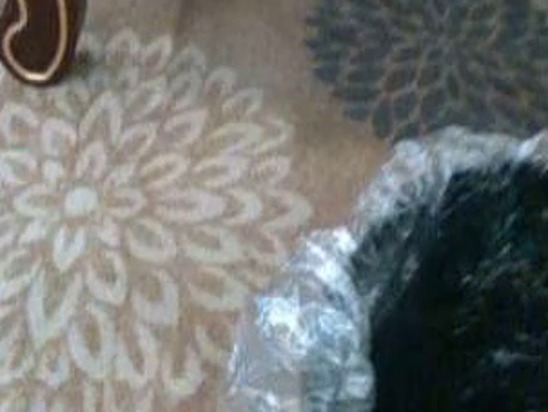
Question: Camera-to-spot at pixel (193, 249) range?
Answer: 60.8 centimeters

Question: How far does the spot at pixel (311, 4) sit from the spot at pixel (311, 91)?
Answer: 14.3 centimeters

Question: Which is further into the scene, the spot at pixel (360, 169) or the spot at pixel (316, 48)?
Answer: the spot at pixel (316, 48)

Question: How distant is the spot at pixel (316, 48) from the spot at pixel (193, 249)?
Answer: 29.4 centimeters

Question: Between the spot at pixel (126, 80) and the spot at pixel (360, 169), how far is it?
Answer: 29.3 centimeters

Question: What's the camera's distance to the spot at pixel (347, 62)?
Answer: 77.3 centimeters

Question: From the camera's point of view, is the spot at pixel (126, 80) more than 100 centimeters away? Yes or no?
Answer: no

